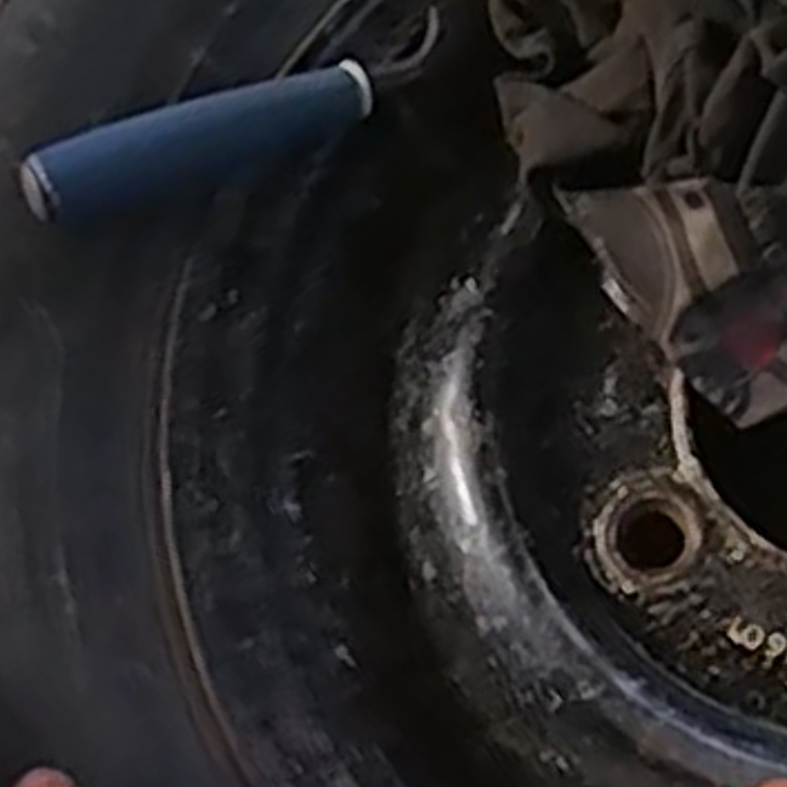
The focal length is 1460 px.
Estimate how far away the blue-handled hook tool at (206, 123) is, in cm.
46.8
